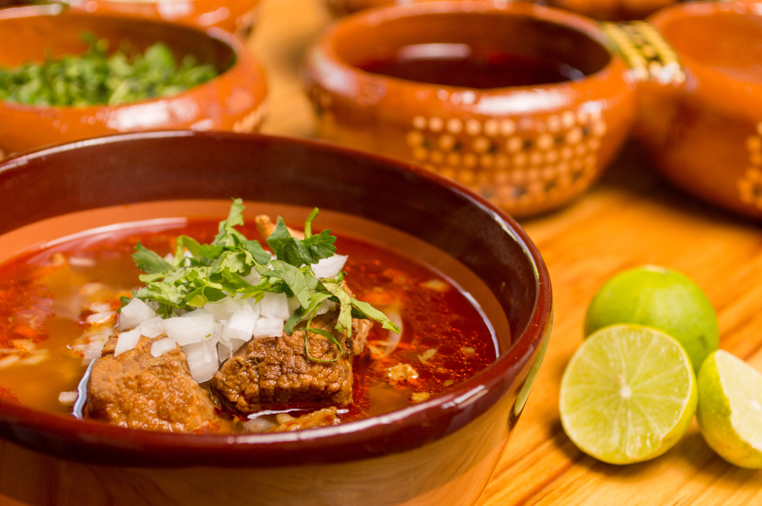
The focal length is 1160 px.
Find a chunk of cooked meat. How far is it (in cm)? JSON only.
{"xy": [291, 370], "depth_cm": 32.9}
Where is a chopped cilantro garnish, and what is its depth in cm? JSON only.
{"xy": [239, 263], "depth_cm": 34.5}
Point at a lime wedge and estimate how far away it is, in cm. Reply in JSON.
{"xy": [628, 394], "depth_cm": 37.3}
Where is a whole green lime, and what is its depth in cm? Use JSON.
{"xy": [658, 308], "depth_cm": 40.5}
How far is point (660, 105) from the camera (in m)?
0.53
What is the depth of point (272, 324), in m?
0.33
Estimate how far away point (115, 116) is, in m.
0.45
